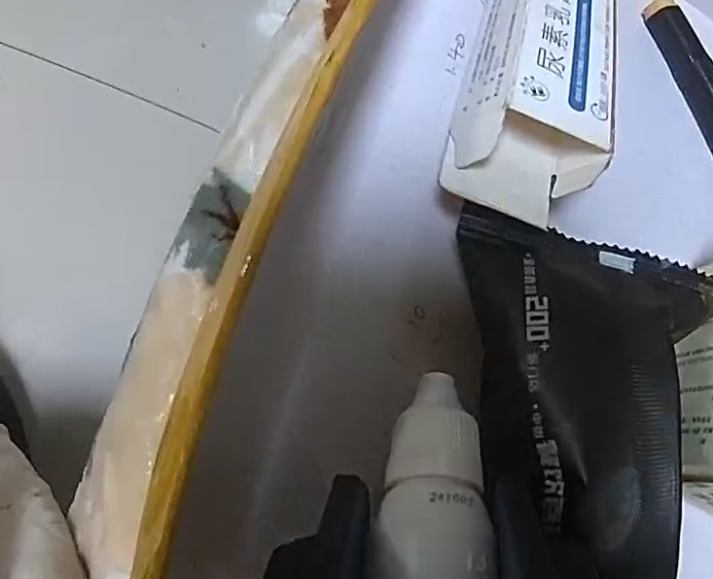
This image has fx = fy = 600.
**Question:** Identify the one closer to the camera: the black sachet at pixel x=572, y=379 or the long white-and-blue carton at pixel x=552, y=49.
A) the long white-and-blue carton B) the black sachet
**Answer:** B

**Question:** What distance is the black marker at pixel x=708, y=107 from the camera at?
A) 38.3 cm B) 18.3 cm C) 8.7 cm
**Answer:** B

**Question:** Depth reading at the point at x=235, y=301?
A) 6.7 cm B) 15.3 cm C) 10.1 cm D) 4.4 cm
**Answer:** C

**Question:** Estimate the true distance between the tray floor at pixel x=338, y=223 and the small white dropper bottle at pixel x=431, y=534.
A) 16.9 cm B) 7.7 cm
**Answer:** B

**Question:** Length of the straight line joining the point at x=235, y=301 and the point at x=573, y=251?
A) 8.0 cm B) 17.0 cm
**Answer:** A

